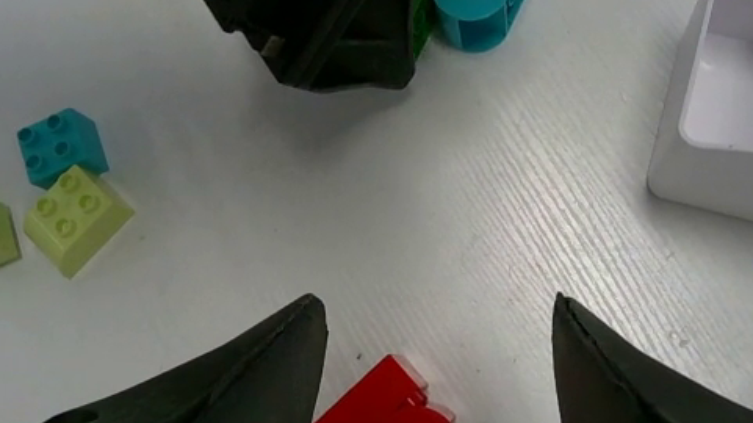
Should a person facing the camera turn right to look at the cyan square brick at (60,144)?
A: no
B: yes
B
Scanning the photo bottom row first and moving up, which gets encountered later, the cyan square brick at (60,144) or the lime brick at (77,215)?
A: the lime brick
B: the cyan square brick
B
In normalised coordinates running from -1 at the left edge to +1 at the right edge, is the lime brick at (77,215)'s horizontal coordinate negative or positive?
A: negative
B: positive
A
